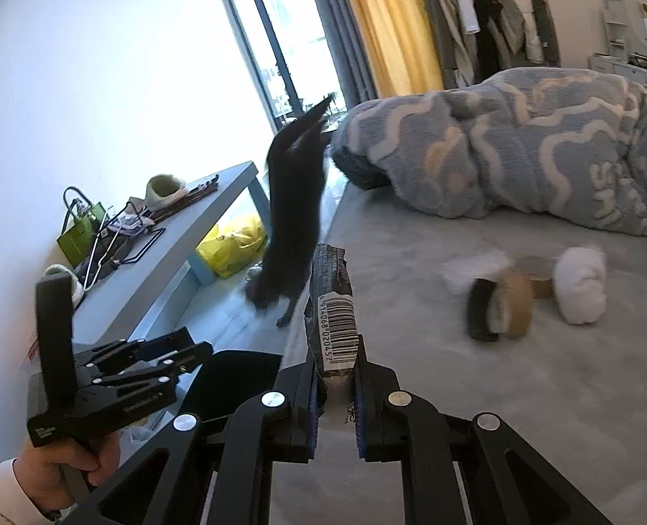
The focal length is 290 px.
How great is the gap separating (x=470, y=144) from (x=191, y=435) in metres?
0.36

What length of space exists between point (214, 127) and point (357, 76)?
0.95m

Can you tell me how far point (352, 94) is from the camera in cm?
169.6

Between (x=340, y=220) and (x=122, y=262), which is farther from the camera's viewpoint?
(x=122, y=262)

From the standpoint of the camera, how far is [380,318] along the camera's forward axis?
242mm

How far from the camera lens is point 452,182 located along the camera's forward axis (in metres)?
0.30

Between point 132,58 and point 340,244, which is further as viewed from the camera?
point 132,58

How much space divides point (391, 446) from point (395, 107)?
330 millimetres

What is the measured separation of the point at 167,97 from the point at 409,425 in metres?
1.60

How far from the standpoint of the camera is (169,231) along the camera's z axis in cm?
61.1

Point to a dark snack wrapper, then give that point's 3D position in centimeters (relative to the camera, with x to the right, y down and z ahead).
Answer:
(334,309), at (0.4, 1.7, 10.4)

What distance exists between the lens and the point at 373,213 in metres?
0.39

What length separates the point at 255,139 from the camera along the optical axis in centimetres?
196.4

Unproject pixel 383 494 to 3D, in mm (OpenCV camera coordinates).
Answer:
(34, 137, 129)

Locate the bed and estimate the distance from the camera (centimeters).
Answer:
(561, 398), 12.9 centimeters

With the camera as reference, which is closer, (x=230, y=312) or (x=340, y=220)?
(x=340, y=220)

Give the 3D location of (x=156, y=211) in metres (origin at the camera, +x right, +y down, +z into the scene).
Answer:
(-0.478, -0.148, 0.725)

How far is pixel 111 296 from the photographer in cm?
46.1

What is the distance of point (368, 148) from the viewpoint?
313mm
